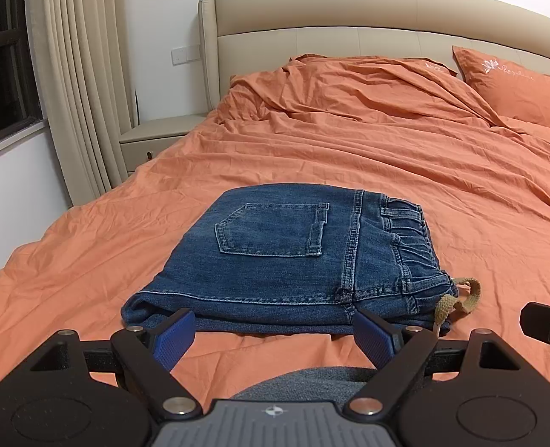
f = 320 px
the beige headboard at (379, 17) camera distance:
115 centimetres
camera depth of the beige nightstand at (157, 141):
137 centimetres
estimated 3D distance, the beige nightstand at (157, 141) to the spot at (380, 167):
110 centimetres
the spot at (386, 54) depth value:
118 centimetres
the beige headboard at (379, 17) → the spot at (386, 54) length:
19 centimetres
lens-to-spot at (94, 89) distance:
116 centimetres
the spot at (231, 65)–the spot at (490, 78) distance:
115 centimetres
